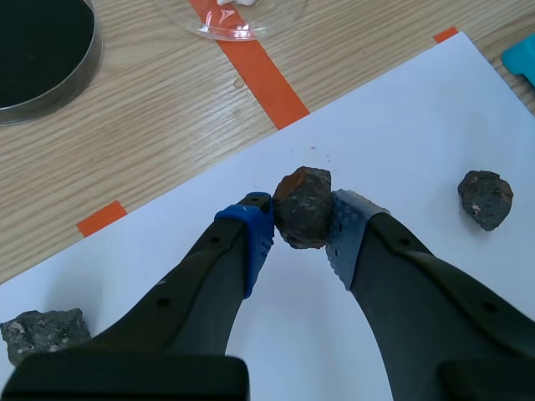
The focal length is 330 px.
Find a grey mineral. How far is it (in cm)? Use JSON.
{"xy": [46, 335], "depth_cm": 11.1}
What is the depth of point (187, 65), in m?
0.168
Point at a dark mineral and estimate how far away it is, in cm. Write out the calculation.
Position in the image: (485, 200)
Opposite edges: (464, 176), (505, 216)
Size in the image = sqrt((505 - 464)**2 + (216 - 176)**2) = 57 px
Actual size ~ 2.6 cm
Distance = focal length * actual size / size in the image = 330 * 2.6 / 57 = 15.1 cm
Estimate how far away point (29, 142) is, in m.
0.147
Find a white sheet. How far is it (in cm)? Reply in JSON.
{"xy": [401, 109], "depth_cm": 17.8}
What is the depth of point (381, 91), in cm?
17.9
